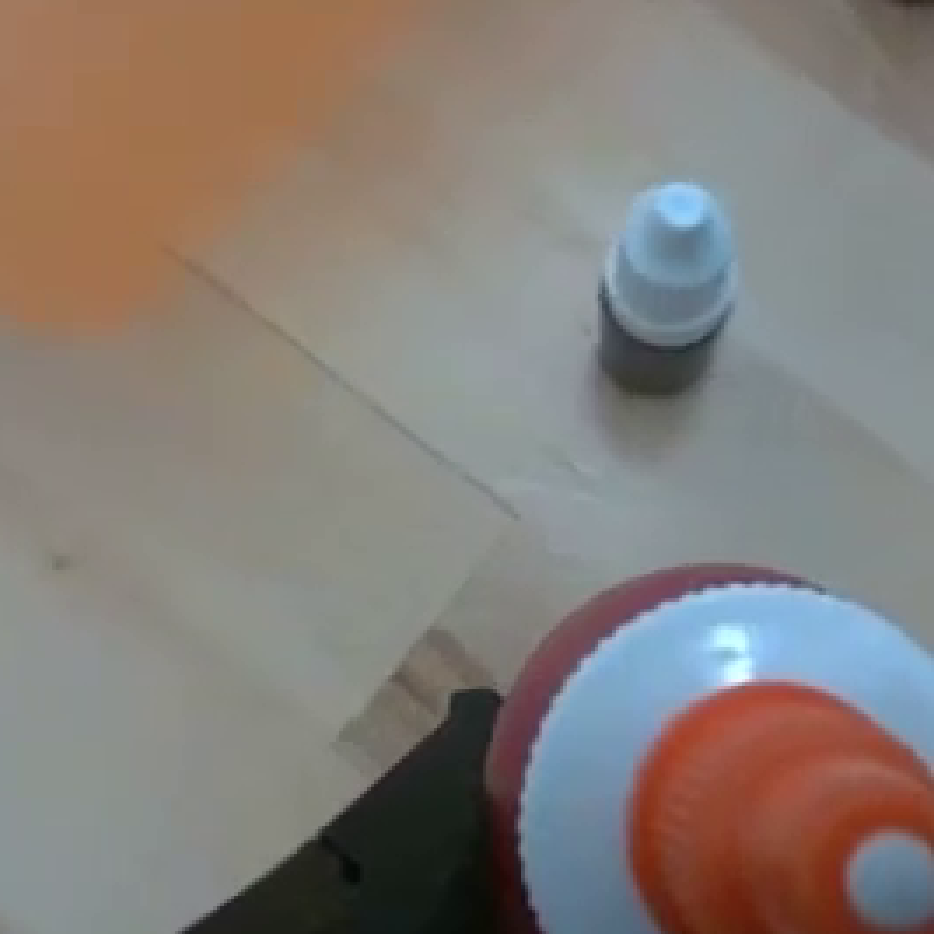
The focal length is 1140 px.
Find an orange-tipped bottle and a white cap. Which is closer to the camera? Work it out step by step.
Orange-tipped bottle: pixel (743, 771), depth: about 6.4 cm
White cap: pixel (666, 281), depth: about 14.3 cm
Depths: 6.4 < 14.3
Closer to the camera: orange-tipped bottle
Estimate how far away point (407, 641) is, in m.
0.174
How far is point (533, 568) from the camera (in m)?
0.176
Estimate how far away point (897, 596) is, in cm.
17.6
